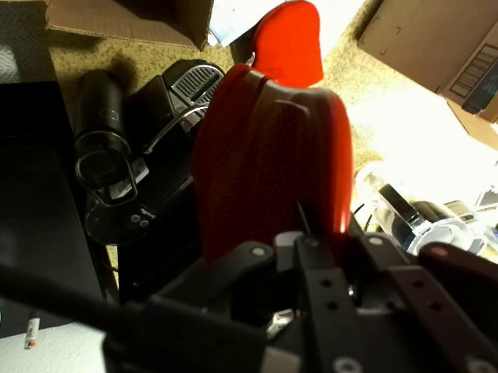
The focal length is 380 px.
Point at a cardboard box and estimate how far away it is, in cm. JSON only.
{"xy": [160, 21], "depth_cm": 45.6}
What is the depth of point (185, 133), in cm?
54.7
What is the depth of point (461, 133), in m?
1.01
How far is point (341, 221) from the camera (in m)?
0.14
